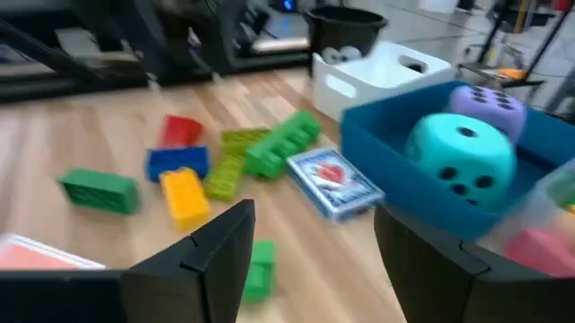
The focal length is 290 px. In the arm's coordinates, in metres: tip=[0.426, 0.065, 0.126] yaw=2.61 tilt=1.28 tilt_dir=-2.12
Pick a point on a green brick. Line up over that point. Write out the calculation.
Green brick: pixel (260, 264)
Going straight down, the gripper lands: below the picture
Gap right in the picture ≈ -0.025 m
Gap up in the picture ≈ 0.052 m
Picture right, in the arm's axes = (cos(yaw), sin(yaw)) = (cos(2.61), sin(2.61)) = (-0.862, 0.507)
Picture up, in the arm's axes = (-sin(yaw), cos(yaw)) = (-0.507, -0.862)
Move = gap right * picture right + gap up * picture up = -0.025 * (-0.862, 0.507) + 0.052 * (-0.507, -0.862) = (-0.005, -0.057) m
Target = tip + move = (0.426, 0.065) + (-0.005, -0.057) = (0.421, 0.008) m
Distance to move = sqrt((-0.005)^2 + (-0.057)^2) = 0.057 m
Lined up already (within 0.02 m)? 0.057 >= 0.02, so no
